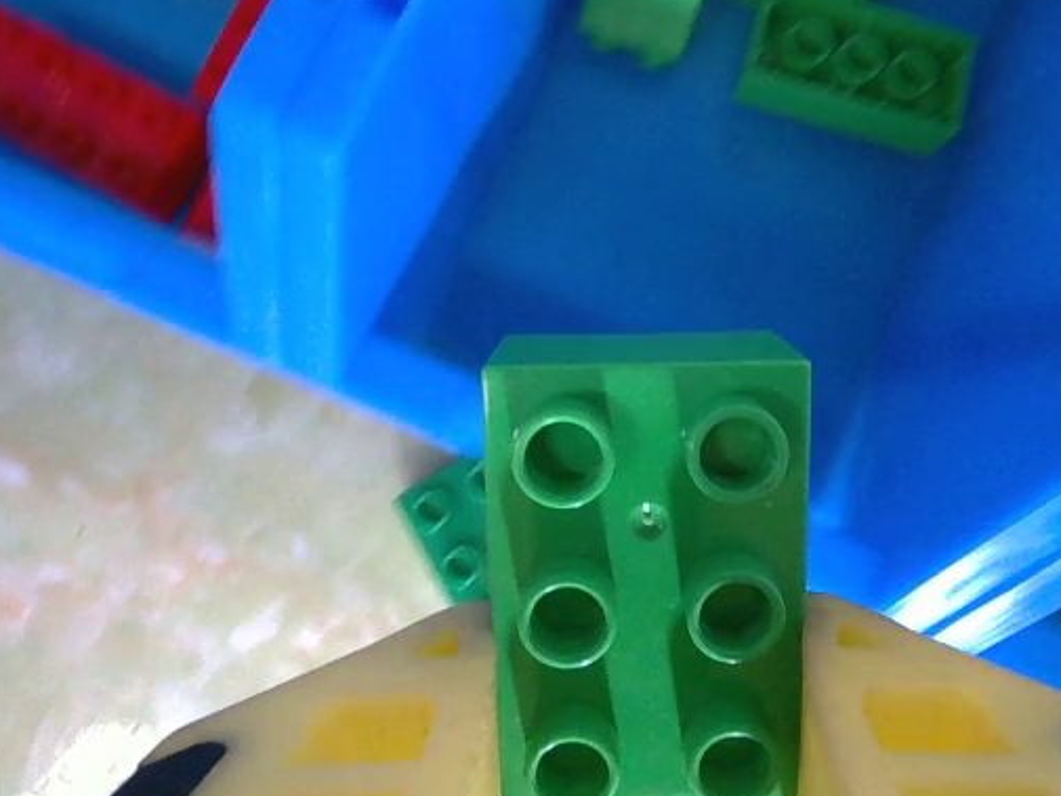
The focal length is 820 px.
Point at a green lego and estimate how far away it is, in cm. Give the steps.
Location: (648, 458)
Edges: (489, 575), (804, 570)
Size in pixels = sqrt((804 - 489)^2 + (575 - 570)^2) = 315 px
Actual size: about 3.1 cm
Distance = focal length * actual size / size in pixels = 820 * 3.1 / 315 = 8.1 cm
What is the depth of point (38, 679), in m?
0.214
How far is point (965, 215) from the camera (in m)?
0.229
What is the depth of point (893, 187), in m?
0.256
